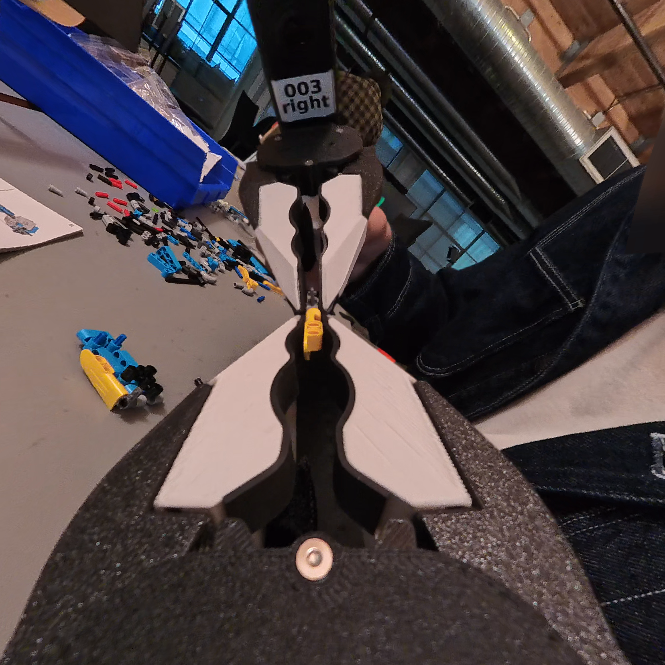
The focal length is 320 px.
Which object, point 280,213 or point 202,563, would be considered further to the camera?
point 280,213

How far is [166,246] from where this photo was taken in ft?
1.200

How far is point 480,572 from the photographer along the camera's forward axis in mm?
49

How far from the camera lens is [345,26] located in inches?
191.78

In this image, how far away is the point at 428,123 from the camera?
4853mm

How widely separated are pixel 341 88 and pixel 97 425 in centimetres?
186.7

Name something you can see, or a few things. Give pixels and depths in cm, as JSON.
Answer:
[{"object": "grey table", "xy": [37, 444], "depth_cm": 14.7}, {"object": "small yellow beam", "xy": [312, 333], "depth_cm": 12.3}, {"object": "pin", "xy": [312, 295], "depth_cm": 16.3}, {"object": "blue bin", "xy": [100, 102], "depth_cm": 44.0}]

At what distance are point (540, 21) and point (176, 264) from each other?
4673 millimetres

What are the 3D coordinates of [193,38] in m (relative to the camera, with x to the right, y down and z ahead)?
(-2.089, -4.355, 4.993)

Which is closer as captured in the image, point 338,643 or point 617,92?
point 338,643

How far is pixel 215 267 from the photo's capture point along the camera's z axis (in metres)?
0.427

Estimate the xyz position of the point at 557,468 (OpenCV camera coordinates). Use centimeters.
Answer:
(14.2, 8.8, 20.7)

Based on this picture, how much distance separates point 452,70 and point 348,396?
529.5cm

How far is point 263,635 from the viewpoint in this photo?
41mm

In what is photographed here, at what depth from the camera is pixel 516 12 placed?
3360 millimetres

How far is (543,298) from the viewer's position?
31.6 centimetres

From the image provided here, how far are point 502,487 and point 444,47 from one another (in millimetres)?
5263
